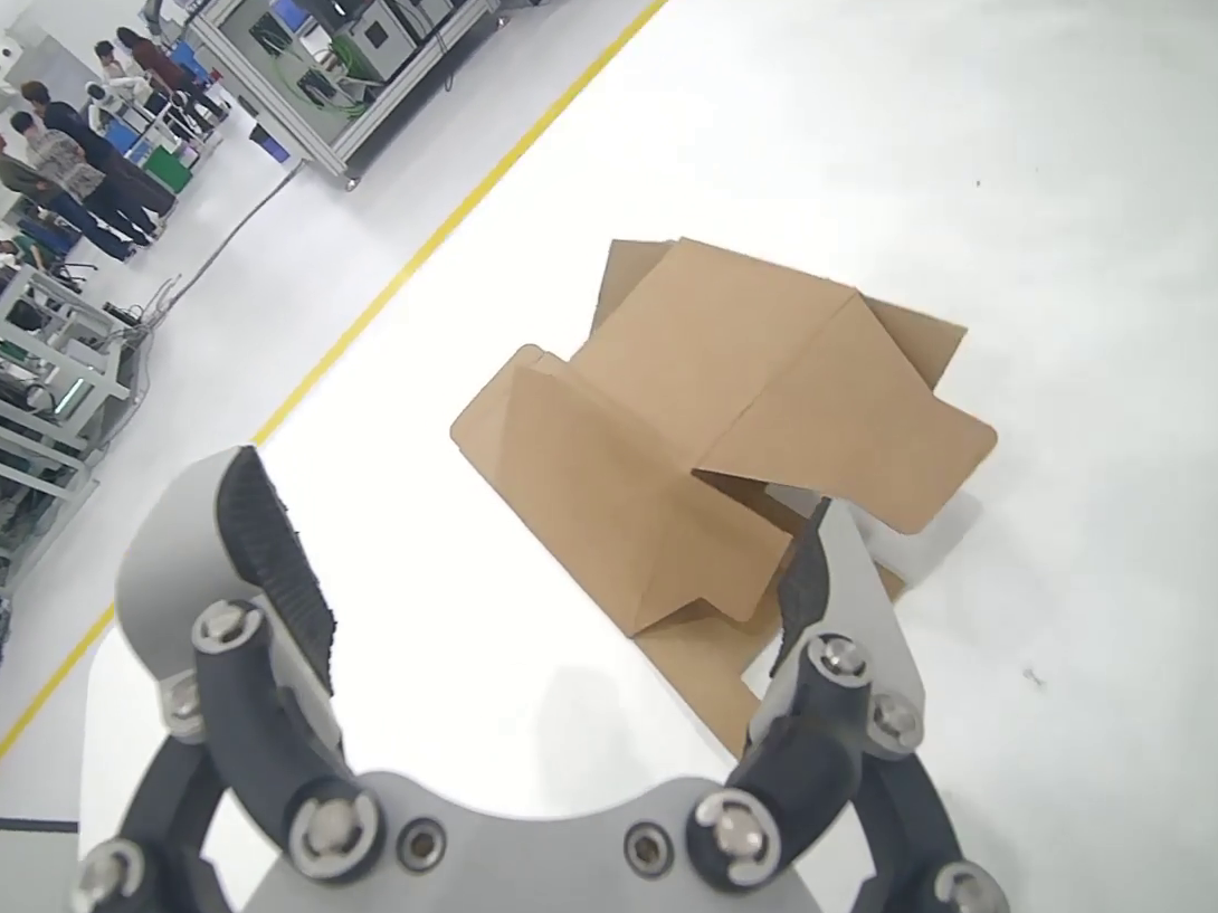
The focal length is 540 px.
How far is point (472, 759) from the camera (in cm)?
22.6
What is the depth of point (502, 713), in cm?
22.8
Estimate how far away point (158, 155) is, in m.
5.093
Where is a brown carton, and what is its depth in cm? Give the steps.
Location: (723, 374)
Edges: (590, 594), (849, 287)
Size in the image = sqrt((849 - 590)**2 + (594 - 287)**2) = 402 px
True size ~ 14.2 cm
Distance = focal length * true size / size in the image = 540 * 14.2 / 402 = 19.1 cm
